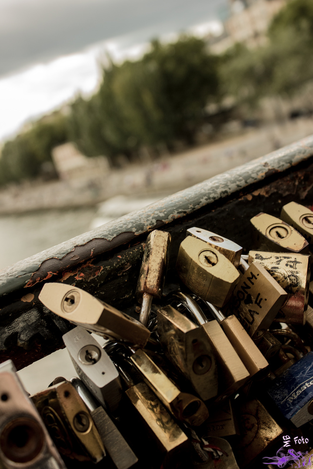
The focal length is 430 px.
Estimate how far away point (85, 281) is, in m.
0.246
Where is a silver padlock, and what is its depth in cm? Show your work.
Location: (94, 367)
Edges: (71, 329), (117, 407)
Size in the image = √((117 - 71)² + (407 - 329)²) = 91 px
True size ≈ 4.1 cm
Distance from the camera = focal length × true size / size in the image = 430 × 4.1 / 91 = 19.4 cm
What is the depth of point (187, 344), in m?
0.182
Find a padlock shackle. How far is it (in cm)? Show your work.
Location: (192, 308)
Edges: (178, 291), (205, 323)
Size in the image = √((205 - 178)² + (323 - 291)²) = 42 px
True size ≈ 2.2 cm
Distance from the camera = focal length × true size / size in the image = 430 × 2.2 / 42 = 22.5 cm
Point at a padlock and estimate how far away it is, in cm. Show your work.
Location: (93, 314)
Edges: (41, 289), (147, 339)
Size in the image = √((147 - 41)² + (339 - 289)²) = 117 px
True size ≈ 4.9 cm
Distance from the camera = focal length × true size / size in the image = 430 × 4.9 / 117 = 18.0 cm
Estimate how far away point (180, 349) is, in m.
0.186
